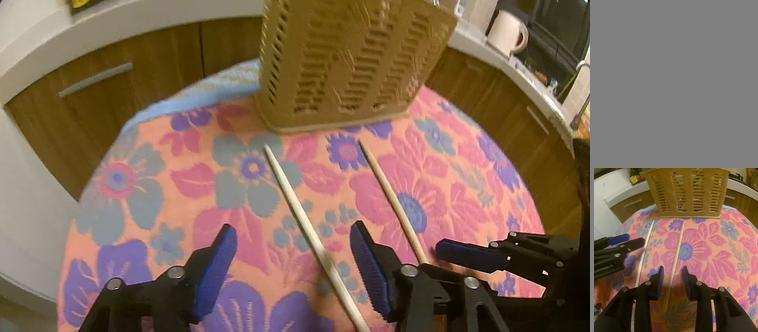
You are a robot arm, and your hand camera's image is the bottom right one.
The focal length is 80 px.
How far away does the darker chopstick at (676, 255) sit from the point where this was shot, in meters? Roughly 0.149 m.
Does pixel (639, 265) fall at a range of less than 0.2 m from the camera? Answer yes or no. yes
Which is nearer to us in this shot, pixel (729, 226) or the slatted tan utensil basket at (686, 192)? It looks like the slatted tan utensil basket at (686, 192) is nearer.
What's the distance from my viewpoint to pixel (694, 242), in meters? Close to 0.158 m.
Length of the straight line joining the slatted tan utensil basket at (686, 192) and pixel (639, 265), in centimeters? Looks like 18.9 cm.
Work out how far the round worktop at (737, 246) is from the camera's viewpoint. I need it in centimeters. Maybe 13.6 cm.
